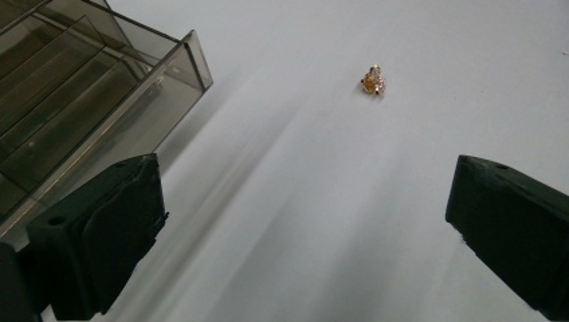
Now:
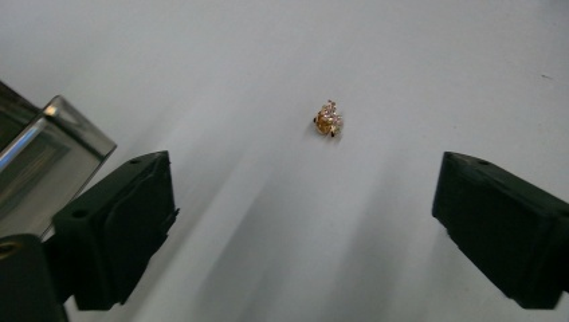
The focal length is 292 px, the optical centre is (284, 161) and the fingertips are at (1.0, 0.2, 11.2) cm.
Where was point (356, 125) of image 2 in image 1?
[398, 85]
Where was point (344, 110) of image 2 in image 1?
[387, 73]
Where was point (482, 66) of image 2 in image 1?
[507, 44]
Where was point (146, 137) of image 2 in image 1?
[217, 95]
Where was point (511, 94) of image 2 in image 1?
[533, 67]
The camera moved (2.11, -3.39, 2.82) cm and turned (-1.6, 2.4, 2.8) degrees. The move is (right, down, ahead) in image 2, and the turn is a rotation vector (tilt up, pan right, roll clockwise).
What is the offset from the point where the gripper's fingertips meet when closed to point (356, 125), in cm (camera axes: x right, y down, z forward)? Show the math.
Match in image 1: (398, 85)
Lens distortion: small
With the camera's turn undone = (398, 85) rotated by (1.6, -2.4, -2.8) degrees = (381, 72)
Disparity in y = 72 - 125 = -53 px
Pixels from centre = 72 - 161 = -89 px
Depth = (focal length · move down - pixels from centre · move ahead) / disparity = (292 · (-3.39) - (-89) · 2.82) / (-53) = (-989.88 - (-250.98)) / (-53) = -738.9 / (-53) = 13.9 cm
Right of the camera = (x - centre x) · depth / focal length = (356 - 284) · 13.9 / 292 = 3.4 cm
Down from the camera = (y - centre y) · depth / focal length = (125 - 161) · 13.9 / 292 = -1.7 cm
Offset = (right, down, depth) - fingertips = (3.4, -1.7, 13.9) - (1.0, 0.2, 11.2) = (2.4, -1.9, 2.7) cm
Is that point where the fingertips would close? no
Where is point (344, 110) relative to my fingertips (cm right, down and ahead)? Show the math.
Match in image 1: (387, 73)
Lens distortion: small
With the camera's turn undone = (387, 73) rotated by (1.6, -2.4, -2.8) degrees = (370, 61)
Disparity in y = 61 - 110 = -49 px
Pixels from centre = 61 - 161 = -100 px
Depth = (focal length · move down - pixels from centre · move ahead) / disparity = (292 · (-3.39) - (-100) · 2.82) / (-49) = (-989.88 - (-282)) / (-49) = -707.88 / (-49) = 14.4 cm
Right of the camera = (x - centre x) · depth / focal length = (344 - 284) · 14.4 / 292 = 3.0 cm
Down from the camera = (y - centre y) · depth / focal length = (110 - 161) · 14.4 / 292 = -2.5 cm
Offset = (right, down, depth) - fingertips = (3.0, -2.5, 14.4) - (1.0, 0.2, 11.2) = (2.0, -2.7, 3.2) cm
Is that point where the fingertips would close? no
